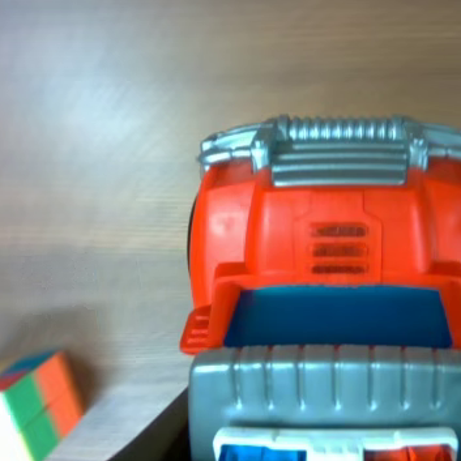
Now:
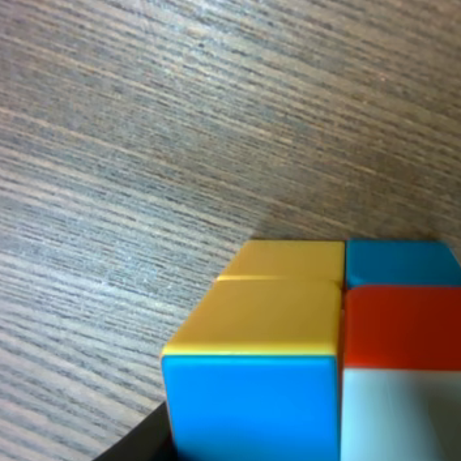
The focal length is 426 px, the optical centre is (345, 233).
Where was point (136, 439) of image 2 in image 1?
on the gripper
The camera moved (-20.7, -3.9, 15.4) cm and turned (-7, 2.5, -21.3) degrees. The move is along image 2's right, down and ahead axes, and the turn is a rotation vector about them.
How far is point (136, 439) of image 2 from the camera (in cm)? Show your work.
Same point in image 1: it moves with the camera, so can't triangulate
Depth: about 6.1 cm
